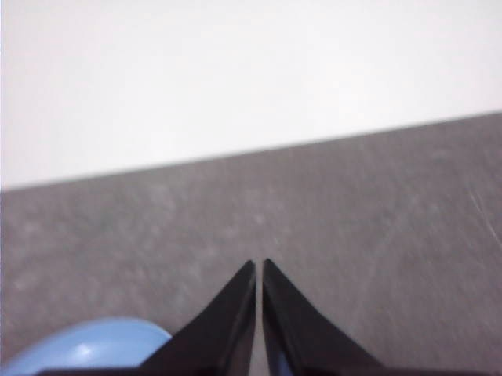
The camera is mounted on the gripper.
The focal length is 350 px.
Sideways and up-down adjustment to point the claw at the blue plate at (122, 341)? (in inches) Pointing the fingers straight at the blue plate calls for a shift of 5.0 inches left and 7.3 inches down.
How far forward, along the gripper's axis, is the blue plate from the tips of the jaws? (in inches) Ignoring sideways offset, the blue plate is ahead of the fingertips along the gripper's axis by 6.1 inches.
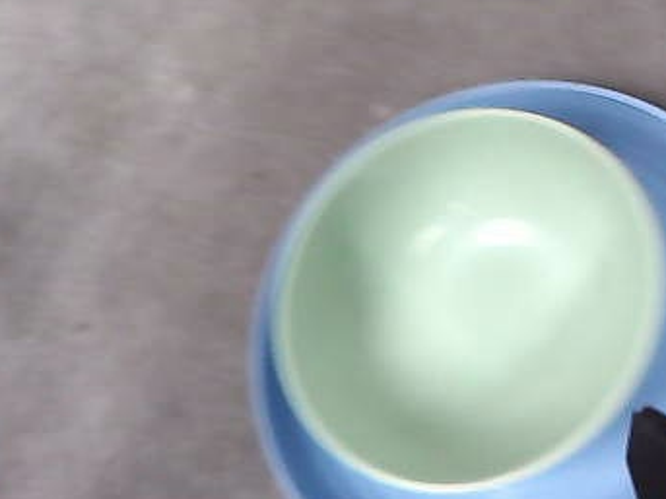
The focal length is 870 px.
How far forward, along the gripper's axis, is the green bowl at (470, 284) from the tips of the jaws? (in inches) Ignoring sideways offset, the green bowl is ahead of the fingertips along the gripper's axis by 8.9 inches.
